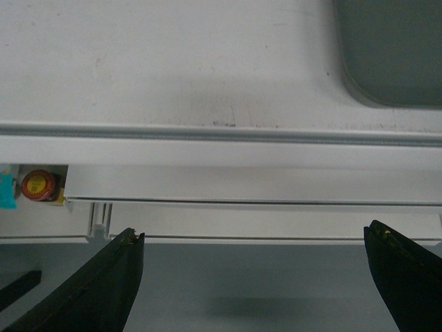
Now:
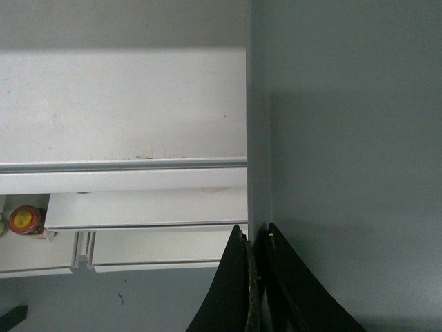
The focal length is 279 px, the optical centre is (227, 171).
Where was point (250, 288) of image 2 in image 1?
on the gripper
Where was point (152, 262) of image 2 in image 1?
[172, 237]
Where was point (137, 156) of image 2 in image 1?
[214, 122]
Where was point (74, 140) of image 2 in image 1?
[126, 95]
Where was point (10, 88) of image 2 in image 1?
[35, 19]
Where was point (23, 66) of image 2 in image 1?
out of view
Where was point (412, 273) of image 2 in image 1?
out of view
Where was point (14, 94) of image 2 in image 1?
[42, 28]
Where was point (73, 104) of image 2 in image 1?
[122, 46]
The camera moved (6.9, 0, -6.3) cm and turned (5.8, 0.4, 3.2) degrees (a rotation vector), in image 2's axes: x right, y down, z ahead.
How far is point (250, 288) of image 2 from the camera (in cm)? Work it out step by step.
Same point in image 1: it moves with the camera, so can't triangulate
Depth: about 7.0 cm
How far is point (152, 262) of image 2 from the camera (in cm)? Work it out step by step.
Same point in image 1: (172, 237)
Lens distortion: small
With the camera's turn undone = (172, 237) rotated by (-5.8, -0.4, -3.2) degrees = (173, 271)
Shift in x = 173 - 152 = 21 px
Pixels from centre = 173 - 227 = -54 px
Depth = (focal length * move right - pixels from centre * move ahead) / shift = (279 * 6.9 - (-54) * (-6.3)) / 21 = (1925.1 - 340.2) / 21 = 1584.9 / 21 = 75.5 cm
